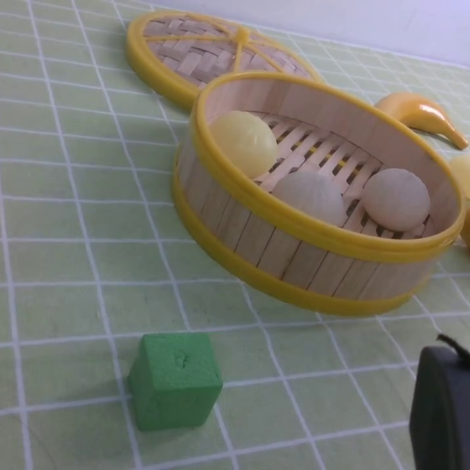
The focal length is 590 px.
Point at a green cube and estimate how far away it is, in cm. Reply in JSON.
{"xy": [175, 380], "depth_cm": 27.4}
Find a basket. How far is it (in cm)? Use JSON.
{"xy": [349, 269], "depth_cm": 37.4}
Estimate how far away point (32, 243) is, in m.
0.354
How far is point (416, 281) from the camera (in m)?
0.413
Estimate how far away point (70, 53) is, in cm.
55.1
